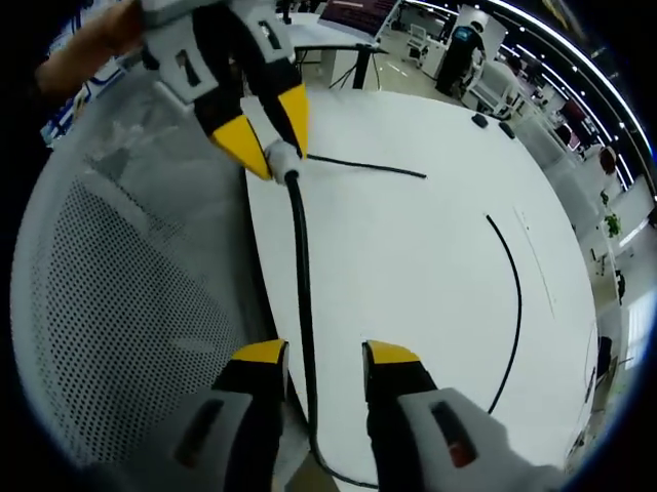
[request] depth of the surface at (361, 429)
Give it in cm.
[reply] 18.3
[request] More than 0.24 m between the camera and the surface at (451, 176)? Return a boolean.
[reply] true
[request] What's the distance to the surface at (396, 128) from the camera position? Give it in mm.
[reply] 411
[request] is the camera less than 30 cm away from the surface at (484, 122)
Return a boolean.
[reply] false
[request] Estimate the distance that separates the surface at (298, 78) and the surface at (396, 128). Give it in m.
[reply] 0.386
